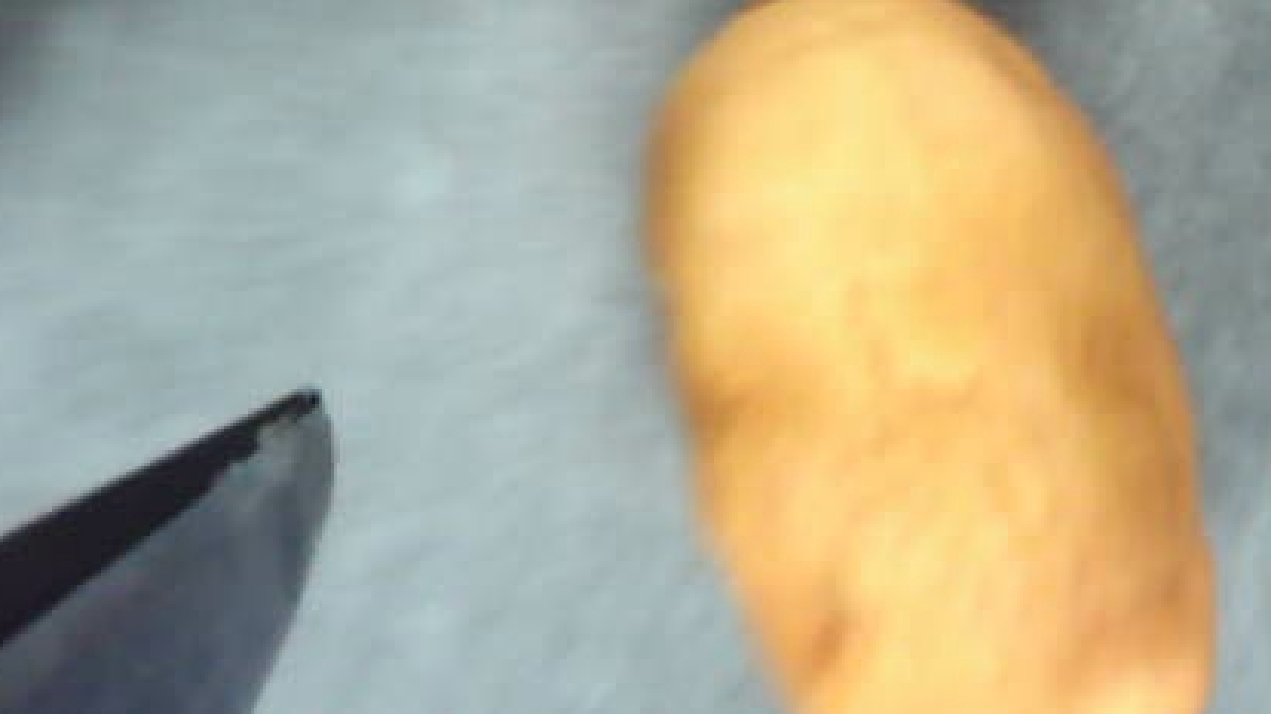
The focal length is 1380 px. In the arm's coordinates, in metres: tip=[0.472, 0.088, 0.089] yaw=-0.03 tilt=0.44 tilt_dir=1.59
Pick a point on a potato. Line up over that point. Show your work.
Potato: at (923, 384)
Where the gripper would land: (847, 471)
Gap right in the image ~ 0.007 m
Gap up in the image ~ 0.009 m
Image right, in the arm's axes = (cos(yaw), sin(yaw)) = (cos(-0.03), sin(-0.03)) = (1.000, -0.030)
Image up, in the arm's axes = (-sin(yaw), cos(yaw)) = (0.030, 1.000)
Move = gap right * image right + gap up * image up = 0.007 * (1.000, -0.030) + 0.009 * (0.030, 1.000) = (0.007, 0.009) m
Goal = tip + move = (0.472, 0.088) + (0.007, 0.009) = (0.479, 0.097) m
Distance to move = sqrt(0.007**2 + 0.009**2) = 0.011 m
Lined up already (within 0.02 m)? 0.011 < 0.02, so yes
